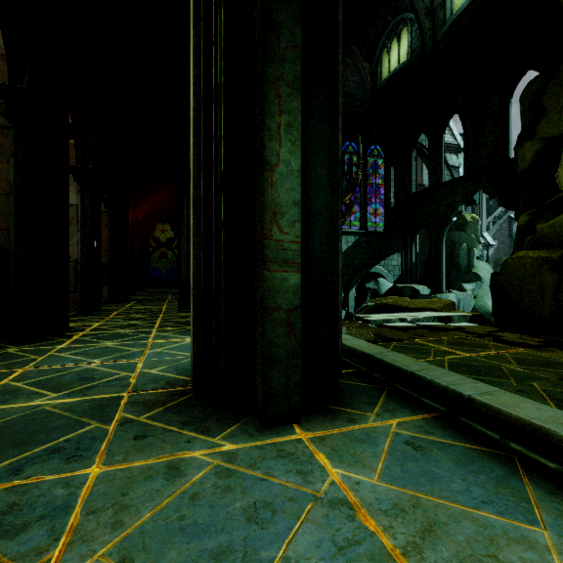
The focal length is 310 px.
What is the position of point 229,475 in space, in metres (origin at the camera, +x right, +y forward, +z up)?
(-0.23, 1.40, -0.85)

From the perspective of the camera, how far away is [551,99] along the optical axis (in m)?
13.8

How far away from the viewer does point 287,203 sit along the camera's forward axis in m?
1.83

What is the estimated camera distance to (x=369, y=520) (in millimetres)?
1160

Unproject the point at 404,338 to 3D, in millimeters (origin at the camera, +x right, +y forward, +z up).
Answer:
(2406, 6212, -1110)

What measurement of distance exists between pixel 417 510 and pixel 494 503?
0.31 meters

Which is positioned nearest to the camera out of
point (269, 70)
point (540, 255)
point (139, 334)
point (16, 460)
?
point (16, 460)

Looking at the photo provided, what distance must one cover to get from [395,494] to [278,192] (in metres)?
1.55

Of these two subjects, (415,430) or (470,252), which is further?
(470,252)

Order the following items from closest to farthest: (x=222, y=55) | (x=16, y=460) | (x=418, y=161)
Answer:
1. (x=16, y=460)
2. (x=222, y=55)
3. (x=418, y=161)

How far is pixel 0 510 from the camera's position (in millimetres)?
1178

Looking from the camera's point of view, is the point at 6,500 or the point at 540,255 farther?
the point at 540,255

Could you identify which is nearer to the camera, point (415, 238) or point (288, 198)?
point (288, 198)

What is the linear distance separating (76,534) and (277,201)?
65.2 inches

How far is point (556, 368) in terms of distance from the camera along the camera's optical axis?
414cm

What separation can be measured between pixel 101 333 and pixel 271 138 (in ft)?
13.8

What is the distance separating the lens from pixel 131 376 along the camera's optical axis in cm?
271

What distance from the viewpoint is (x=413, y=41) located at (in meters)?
18.6

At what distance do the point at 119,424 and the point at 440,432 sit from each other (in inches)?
72.9

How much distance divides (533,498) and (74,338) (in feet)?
16.1

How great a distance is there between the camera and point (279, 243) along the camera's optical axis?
1.82 m

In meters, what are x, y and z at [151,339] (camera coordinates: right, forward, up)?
(-1.78, 4.25, -0.78)

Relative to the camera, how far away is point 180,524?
112cm
